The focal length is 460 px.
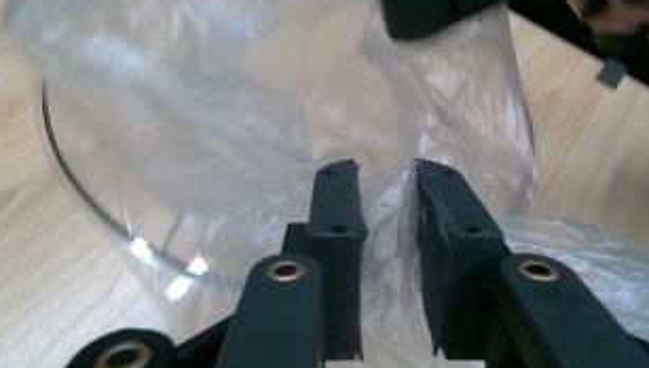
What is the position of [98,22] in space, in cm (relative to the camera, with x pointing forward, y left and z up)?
(35.1, 17.2, 12.4)

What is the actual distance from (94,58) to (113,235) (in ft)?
0.45

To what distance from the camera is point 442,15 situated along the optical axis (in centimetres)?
12.8

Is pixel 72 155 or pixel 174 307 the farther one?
pixel 72 155

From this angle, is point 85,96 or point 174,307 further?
point 85,96

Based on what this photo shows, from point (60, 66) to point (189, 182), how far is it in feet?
0.45

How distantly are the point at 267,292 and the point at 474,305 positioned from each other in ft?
0.11

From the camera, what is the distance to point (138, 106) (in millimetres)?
310

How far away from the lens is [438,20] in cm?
12.9

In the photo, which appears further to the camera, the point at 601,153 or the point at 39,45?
the point at 601,153

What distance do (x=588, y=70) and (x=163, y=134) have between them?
410 millimetres

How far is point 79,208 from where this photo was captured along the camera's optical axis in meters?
0.29

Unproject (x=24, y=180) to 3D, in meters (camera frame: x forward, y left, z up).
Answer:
(0.293, 0.189, 0.002)

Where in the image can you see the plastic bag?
[239, 92]

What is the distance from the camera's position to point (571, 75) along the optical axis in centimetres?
44.4

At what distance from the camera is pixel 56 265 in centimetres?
26.7

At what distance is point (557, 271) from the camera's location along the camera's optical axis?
0.07 meters

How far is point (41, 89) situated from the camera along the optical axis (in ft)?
1.09
